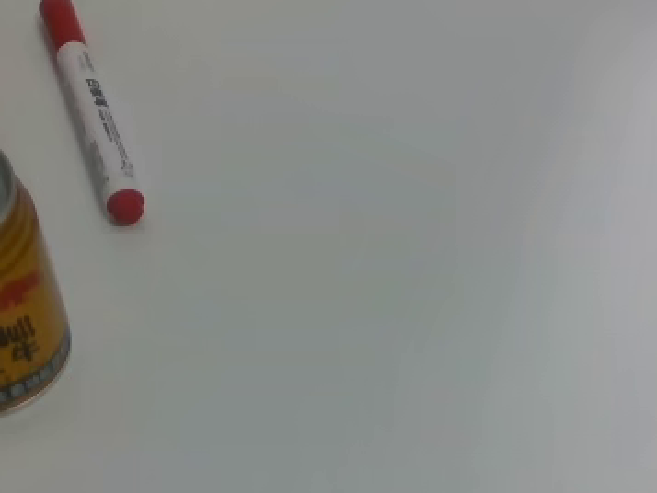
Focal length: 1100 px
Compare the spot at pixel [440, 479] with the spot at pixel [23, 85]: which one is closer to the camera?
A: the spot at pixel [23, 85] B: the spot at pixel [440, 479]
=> B
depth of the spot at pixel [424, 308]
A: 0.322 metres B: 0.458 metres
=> B
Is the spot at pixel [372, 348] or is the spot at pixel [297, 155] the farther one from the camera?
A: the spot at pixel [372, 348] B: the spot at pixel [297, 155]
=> B
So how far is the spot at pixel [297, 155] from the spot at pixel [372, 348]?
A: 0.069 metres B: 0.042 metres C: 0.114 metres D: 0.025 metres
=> C
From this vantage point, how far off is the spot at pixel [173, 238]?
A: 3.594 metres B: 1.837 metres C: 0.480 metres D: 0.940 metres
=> C
